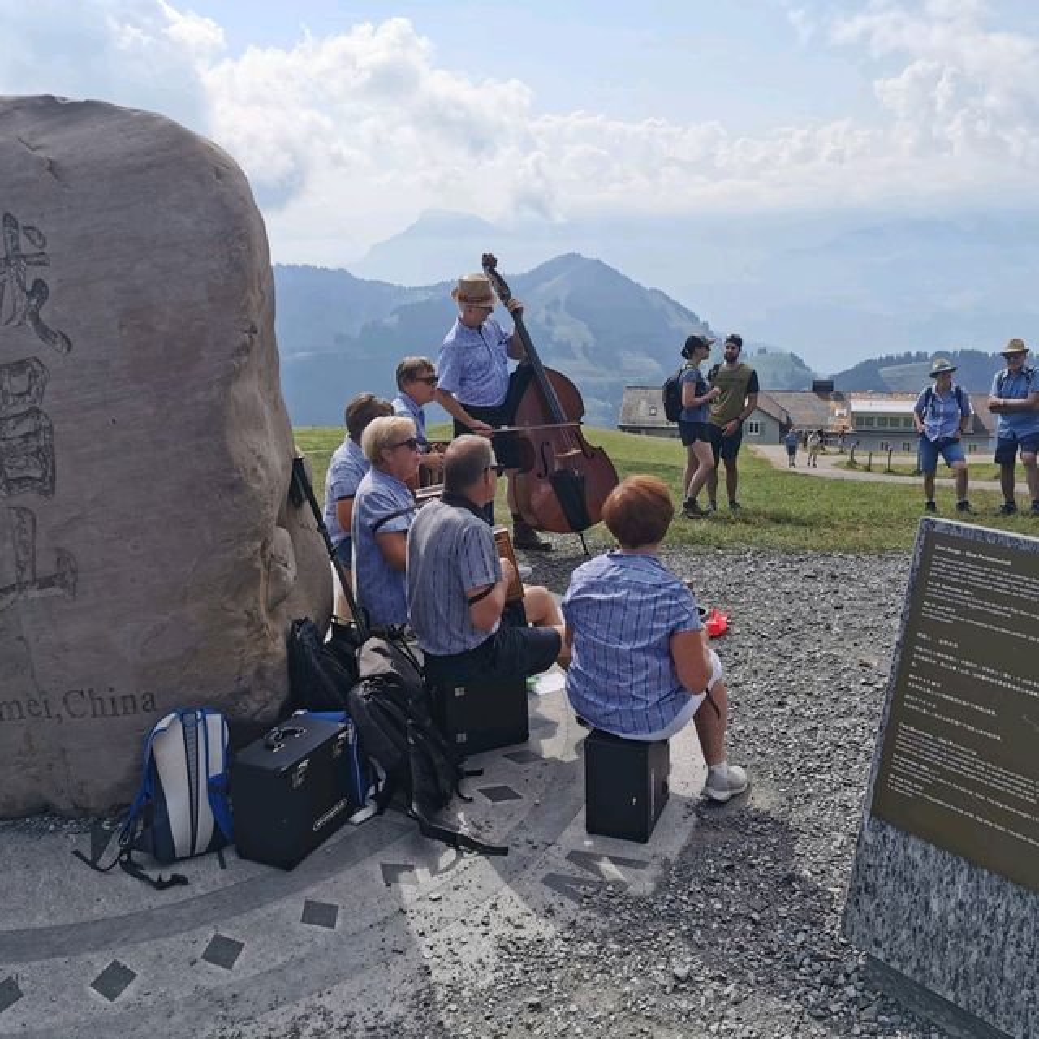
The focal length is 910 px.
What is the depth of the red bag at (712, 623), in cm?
779.3
